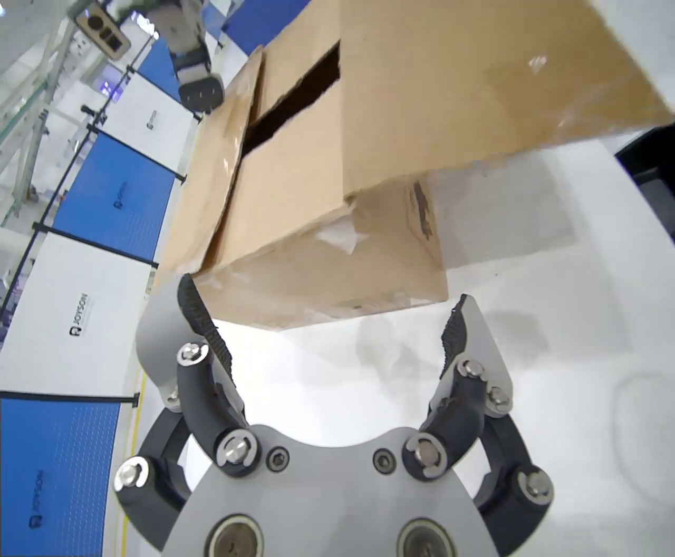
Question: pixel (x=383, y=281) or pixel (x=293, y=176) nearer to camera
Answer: pixel (x=293, y=176)

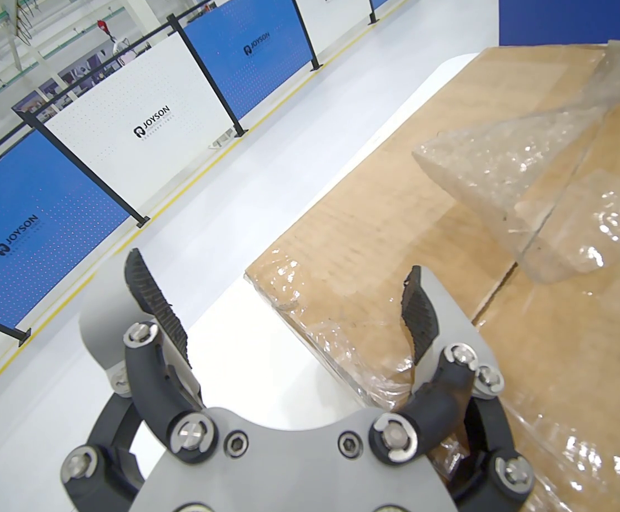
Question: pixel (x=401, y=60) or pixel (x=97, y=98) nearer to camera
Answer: pixel (x=97, y=98)

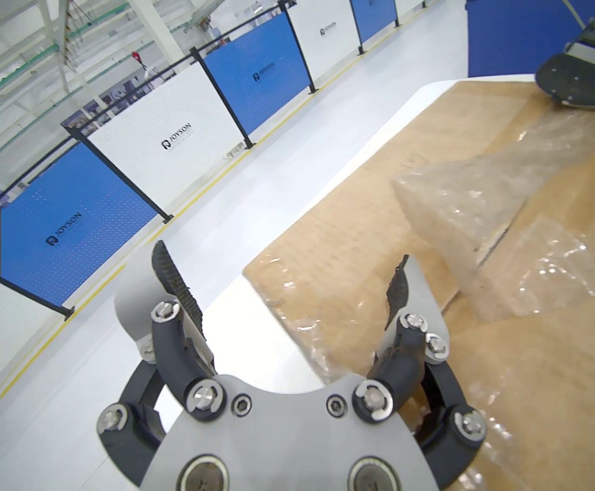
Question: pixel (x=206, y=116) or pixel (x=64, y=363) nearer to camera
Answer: pixel (x=64, y=363)

